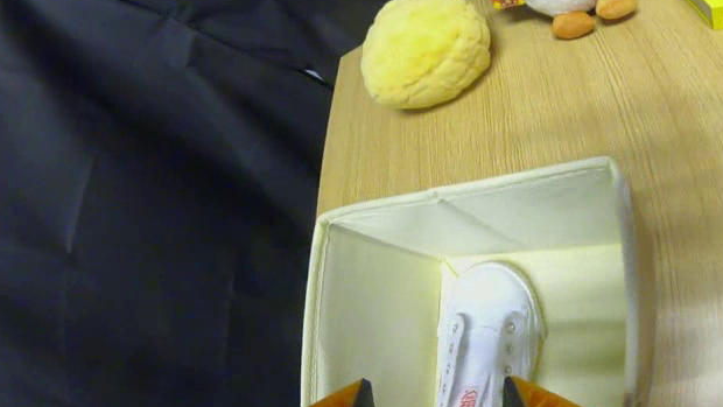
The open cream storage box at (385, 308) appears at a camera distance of 11 in.
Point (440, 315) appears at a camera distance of 13 in.
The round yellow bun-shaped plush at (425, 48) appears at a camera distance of 14 in.
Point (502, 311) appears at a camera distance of 11 in.
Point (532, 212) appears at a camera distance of 8 in.
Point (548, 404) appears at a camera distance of 4 in.
